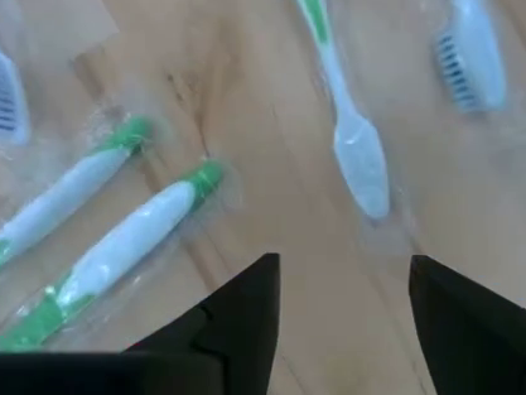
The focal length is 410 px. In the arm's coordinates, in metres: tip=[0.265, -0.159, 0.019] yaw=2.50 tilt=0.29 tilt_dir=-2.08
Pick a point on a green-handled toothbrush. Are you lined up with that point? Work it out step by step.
Green-handled toothbrush: pixel (38, 218)
Where the gripper would land: (341, 247)
Error right in the picture ≈ -0.103 m
Error up in the picture ≈ 0.011 m
Picture right, in the arm's axes = (cos(yaw), sin(yaw)) = (cos(2.50), sin(2.50)) = (-0.801, 0.598)
Picture up, in the arm's axes = (-sin(yaw), cos(yaw)) = (-0.598, -0.801)
Move = error right × picture right + error up × picture up = -0.103 × (-0.801, 0.598) + 0.011 × (-0.598, -0.801) = (0.076, -0.070) m
New position = tip + move = (0.265, -0.159) + (0.076, -0.070) = (0.341, -0.229) m
Length of the move = √(0.076² + (-0.070)²) = 0.103 m
Lined up (within 0.02 m)? 0.103 ≥ 0.02, so no
